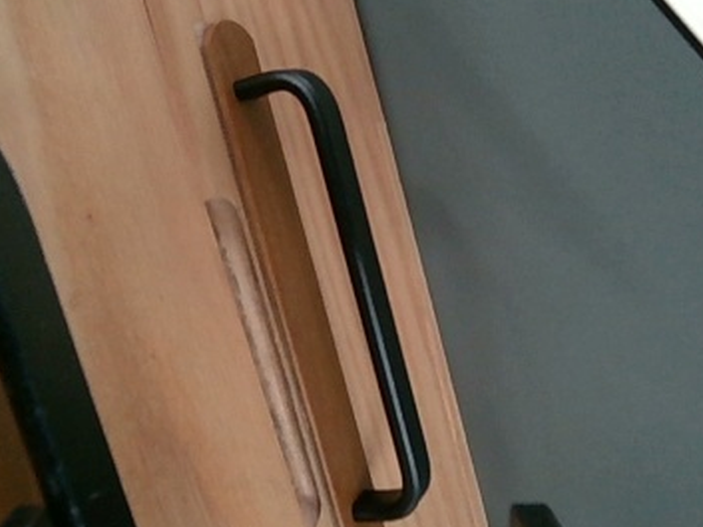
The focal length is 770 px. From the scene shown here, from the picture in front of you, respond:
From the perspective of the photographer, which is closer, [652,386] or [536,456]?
[652,386]

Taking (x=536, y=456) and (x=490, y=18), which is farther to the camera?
(x=536, y=456)

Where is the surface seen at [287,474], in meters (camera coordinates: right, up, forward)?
(-0.021, -0.069, 0.252)

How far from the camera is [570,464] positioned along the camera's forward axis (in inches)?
15.37

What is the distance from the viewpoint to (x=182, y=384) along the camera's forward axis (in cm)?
21.2

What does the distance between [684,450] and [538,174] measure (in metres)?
0.147

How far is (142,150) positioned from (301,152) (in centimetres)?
9.0

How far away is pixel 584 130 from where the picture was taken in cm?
34.3

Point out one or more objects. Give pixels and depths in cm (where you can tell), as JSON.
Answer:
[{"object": "matching handle", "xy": [365, 295], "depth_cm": 27.0}, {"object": "thin black wire handle", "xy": [18, 354]}]

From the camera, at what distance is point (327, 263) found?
0.297 m

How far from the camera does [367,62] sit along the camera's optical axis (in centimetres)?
37.1

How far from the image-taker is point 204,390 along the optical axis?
0.220 metres

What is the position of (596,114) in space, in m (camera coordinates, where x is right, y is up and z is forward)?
(0.107, 0.066, 0.340)

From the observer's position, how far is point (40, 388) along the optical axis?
128 mm

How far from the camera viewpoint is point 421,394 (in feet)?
1.210

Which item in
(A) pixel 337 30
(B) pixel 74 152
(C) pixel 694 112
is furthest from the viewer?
(A) pixel 337 30

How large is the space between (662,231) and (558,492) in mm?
146

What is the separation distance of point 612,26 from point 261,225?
0.178 m
